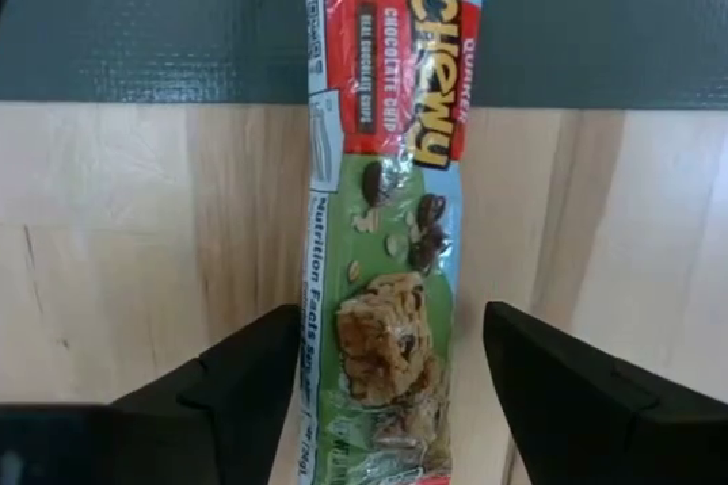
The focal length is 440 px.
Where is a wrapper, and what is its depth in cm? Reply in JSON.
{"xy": [392, 46], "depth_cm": 7.8}
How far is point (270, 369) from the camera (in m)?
0.08
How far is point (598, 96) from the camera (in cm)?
11.7
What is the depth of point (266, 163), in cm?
11.4
